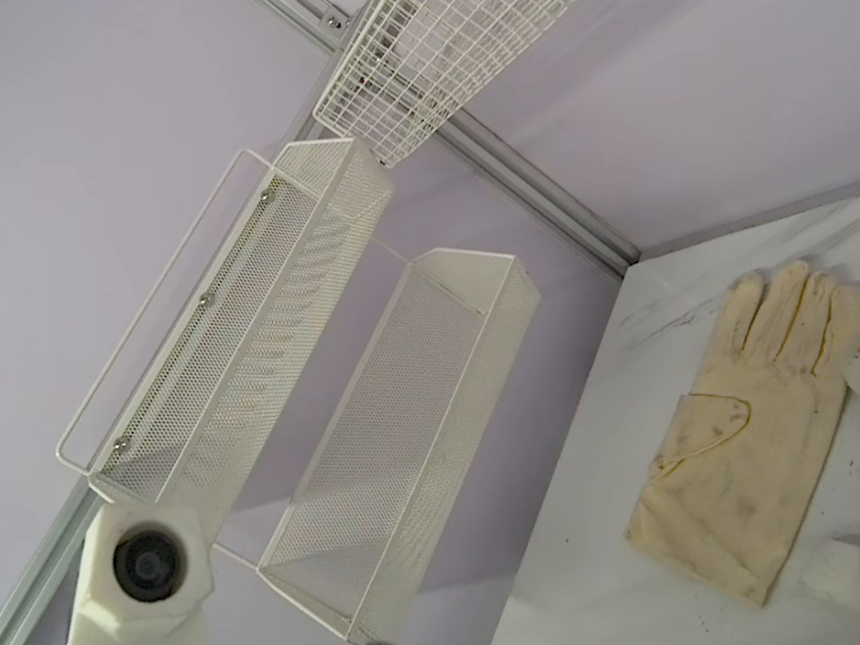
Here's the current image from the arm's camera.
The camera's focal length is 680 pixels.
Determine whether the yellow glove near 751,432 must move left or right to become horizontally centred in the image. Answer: Left.
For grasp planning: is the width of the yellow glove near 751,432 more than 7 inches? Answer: No.
